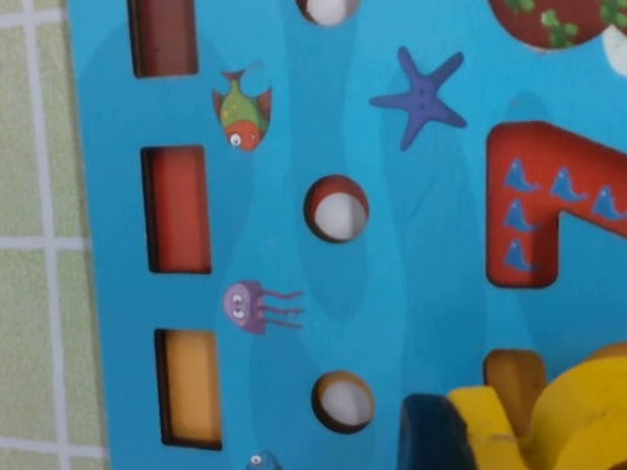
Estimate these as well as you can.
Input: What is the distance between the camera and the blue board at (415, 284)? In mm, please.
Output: 133 millimetres
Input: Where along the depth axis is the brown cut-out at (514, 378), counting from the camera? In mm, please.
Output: 131 millimetres
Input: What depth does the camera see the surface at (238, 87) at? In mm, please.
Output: 139 millimetres
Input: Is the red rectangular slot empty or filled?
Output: The red rectangular slot is empty.
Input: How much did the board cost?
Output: I can't tell the board's price from the photo.
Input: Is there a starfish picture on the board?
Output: Yes, there is a starfish picture on the board.
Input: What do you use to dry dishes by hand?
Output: A dish towel.
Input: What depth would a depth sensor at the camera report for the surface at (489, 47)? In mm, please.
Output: 126 millimetres
